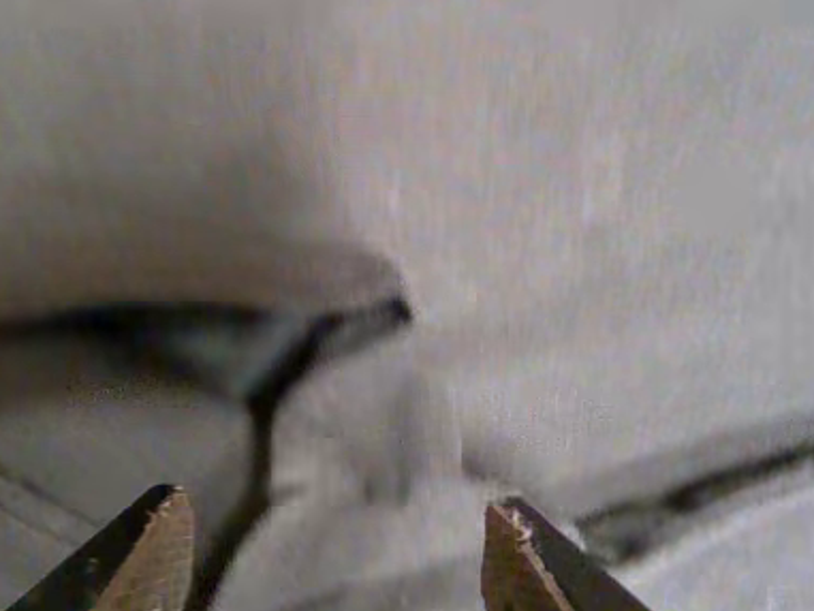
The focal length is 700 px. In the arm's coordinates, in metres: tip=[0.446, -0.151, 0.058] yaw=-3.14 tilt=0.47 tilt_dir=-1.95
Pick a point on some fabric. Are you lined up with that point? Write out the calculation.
Fabric: at (511, 146)
Where the gripper would land: (284, 418)
Error right in the image ≈ 0.054 m
Error up in the image ≈ 0.065 m
Image right, in the arm's axes = (cos(yaw), sin(yaw)) = (cos(-3.14), sin(-3.14)) = (-1.000, -0.002)
Image up, in the arm's axes = (-sin(yaw), cos(yaw)) = (0.002, -1.000)
Move = error right · image right + error up · image up = 0.054 · (-1.000, -0.002) + 0.065 · (0.002, -1.000) = (-0.054, -0.065) m
New position = tip + move = (0.446, -0.151) + (-0.054, -0.065) = (0.392, -0.216) m
Length of the move = √((-0.054)² + (-0.065)²) = 0.085 m
Lined up (within 0.02 m)? 0.085 ≥ 0.02, so no
